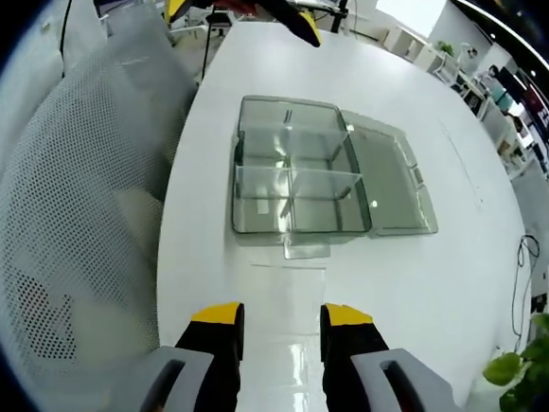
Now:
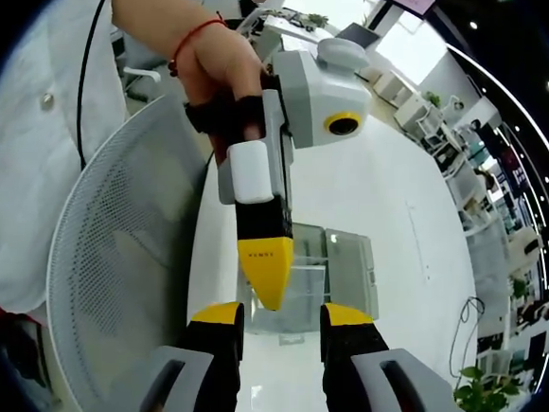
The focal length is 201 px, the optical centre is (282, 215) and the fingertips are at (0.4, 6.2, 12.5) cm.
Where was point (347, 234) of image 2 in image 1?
[371, 121]
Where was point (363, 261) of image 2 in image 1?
[401, 156]
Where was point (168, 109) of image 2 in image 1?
[147, 32]
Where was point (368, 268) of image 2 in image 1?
[409, 165]
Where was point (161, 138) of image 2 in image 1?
[141, 54]
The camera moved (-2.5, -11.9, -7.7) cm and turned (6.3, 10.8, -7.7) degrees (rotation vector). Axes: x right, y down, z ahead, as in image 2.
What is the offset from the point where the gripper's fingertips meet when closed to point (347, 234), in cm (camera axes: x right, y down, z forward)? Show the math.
In image 1: (371, 121)
Lens distortion: too large to triangulate
Estimated depth ~ 34.3 cm
Right of the camera ~ 11.6 cm
Down from the camera ~ 3.3 cm
From the fingertips = (right, down, depth) - fingertips = (11.6, 3.3, 34.3) - (0.4, 6.2, 12.5) = (11.2, -2.9, 21.8) cm
Would closing now pinch that exact spot? no
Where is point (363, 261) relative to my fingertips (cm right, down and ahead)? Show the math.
In image 1: (401, 156)
Lens distortion: too large to triangulate
Estimated depth ~ 34.4 cm
Right of the camera ~ 15.0 cm
Down from the camera ~ 8.6 cm
From the fingertips = (right, down, depth) - fingertips = (15.0, 8.6, 34.4) - (0.4, 6.2, 12.5) = (14.6, 2.4, 21.9) cm
Would closing now pinch that exact spot? no
